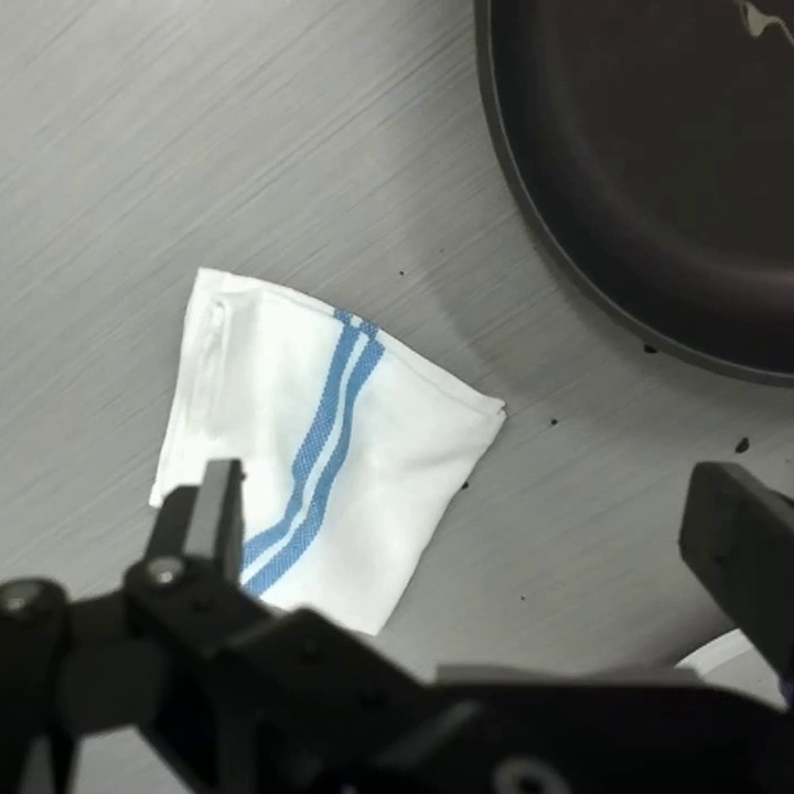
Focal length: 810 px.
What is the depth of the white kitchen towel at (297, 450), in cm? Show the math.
True size: about 15.3 cm
Endpoints: (177, 379), (433, 530)
Size in the image = sqrt((433 - 177)^2 + (530 - 379)^2) = 297 px
Depth = focal length * true size / size in the image = 810 * 15.3 / 297 = 41.7 cm
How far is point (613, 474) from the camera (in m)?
0.423
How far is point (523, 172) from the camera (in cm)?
32.0
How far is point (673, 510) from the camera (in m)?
0.429
